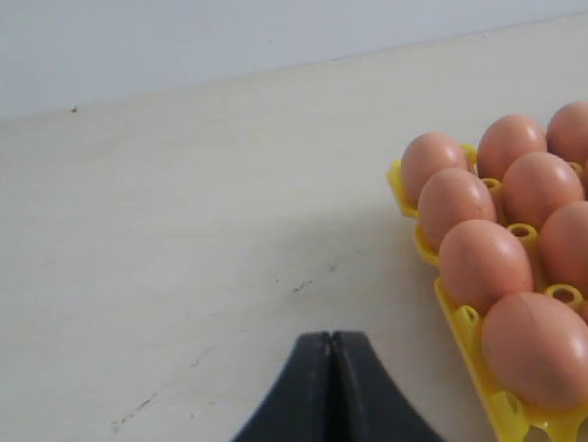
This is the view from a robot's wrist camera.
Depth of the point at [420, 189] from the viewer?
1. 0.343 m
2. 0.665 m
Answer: 1.
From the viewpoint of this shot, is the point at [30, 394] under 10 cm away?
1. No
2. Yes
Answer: 1.
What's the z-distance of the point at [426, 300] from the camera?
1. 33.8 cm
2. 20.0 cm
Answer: 1.
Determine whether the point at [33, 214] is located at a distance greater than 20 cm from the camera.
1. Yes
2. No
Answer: 1.
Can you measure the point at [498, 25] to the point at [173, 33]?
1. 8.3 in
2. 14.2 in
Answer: 2.
